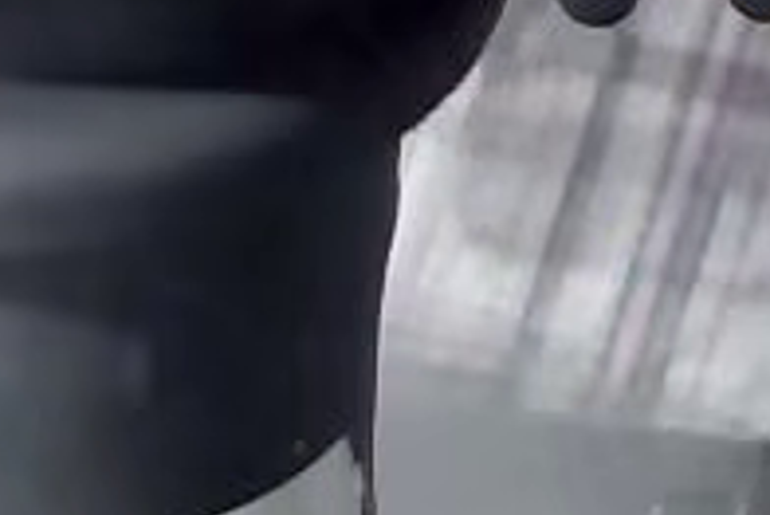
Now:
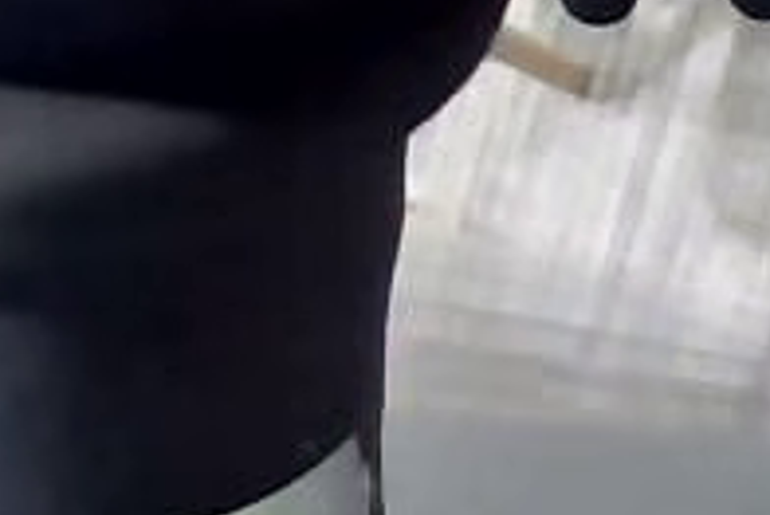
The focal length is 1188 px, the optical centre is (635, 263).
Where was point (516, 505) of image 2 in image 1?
[431, 473]
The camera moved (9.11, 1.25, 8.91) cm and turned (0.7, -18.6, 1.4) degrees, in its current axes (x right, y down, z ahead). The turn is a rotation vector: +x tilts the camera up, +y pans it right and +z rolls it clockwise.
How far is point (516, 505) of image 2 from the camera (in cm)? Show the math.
Match in image 1: (431, 473)
Lens distortion: small
Without the rotation = (431, 473) rotated by (-0.7, 18.6, -1.4) degrees = (825, 488)
Parallax in x = 825 - 516 = 309 px
Pixels from centre = 825 - 635 = 190 px
Depth = (focal length * move right - pixels from centre * move ahead) / parallax = (1188 * 9.11 - 190 * 8.91) / 309 = (10822.68 - 1692.9) / 309 = 9129.78 / 309 = 29.5 cm
